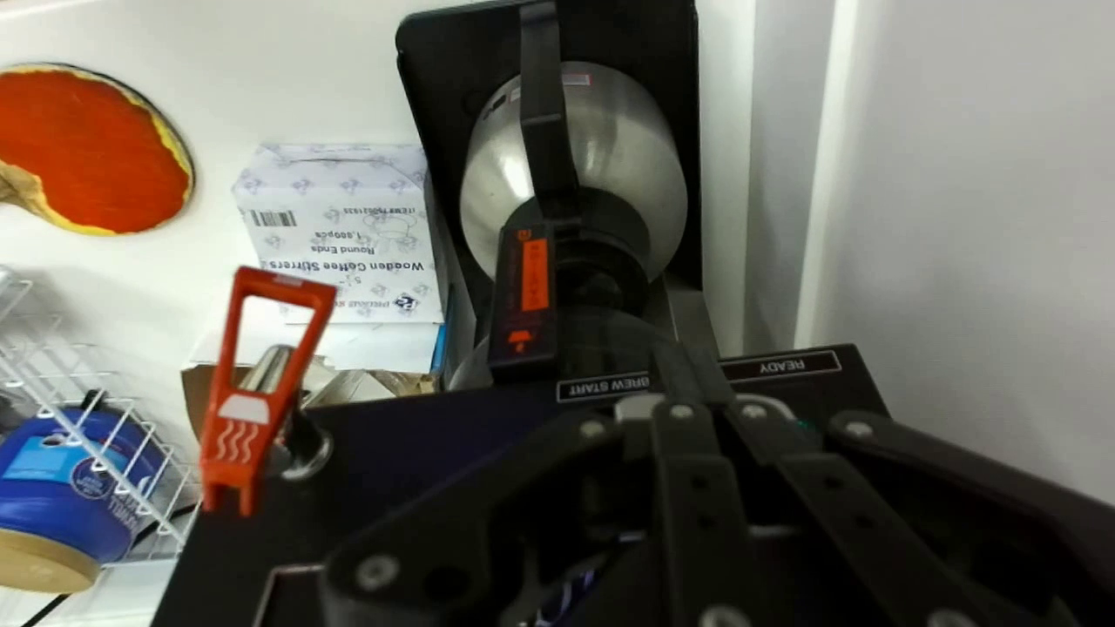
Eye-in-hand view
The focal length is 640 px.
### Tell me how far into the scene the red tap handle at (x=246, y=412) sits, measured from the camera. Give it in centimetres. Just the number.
16.6

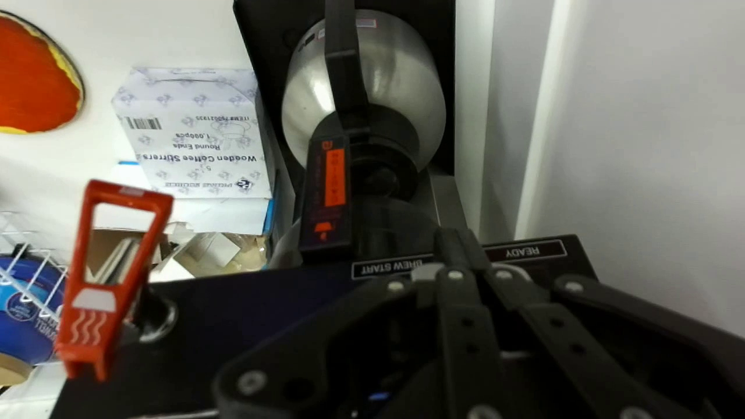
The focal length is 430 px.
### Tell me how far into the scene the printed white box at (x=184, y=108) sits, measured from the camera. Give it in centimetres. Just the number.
44.6

